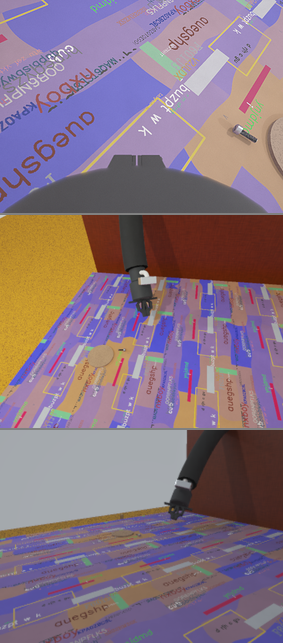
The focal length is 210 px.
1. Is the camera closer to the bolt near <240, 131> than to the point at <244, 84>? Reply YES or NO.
YES
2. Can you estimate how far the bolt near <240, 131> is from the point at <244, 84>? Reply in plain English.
The real-world distance between the point at <244, 84> and the bolt near <240, 131> is approximately 73 millimeters.
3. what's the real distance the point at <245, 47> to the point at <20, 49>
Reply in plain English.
In the real scene, the point at <245, 47> and the point at <20, 49> are separated by 264 millimeters, point to point.
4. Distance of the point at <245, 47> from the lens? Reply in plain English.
The point at <245, 47> appears at a camera distance of 278 millimeters.
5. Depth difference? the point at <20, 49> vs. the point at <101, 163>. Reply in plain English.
Relative to the camera, the point at <20, 49> is deeper than the point at <101, 163> by 30 millimeters.
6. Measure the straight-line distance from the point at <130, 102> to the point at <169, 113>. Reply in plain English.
Going straight from the point at <130, 102> to the point at <169, 113> covers 38 millimeters.
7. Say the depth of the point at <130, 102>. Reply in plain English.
From where the picture was taken, the point at <130, 102> is about 191 millimeters away.
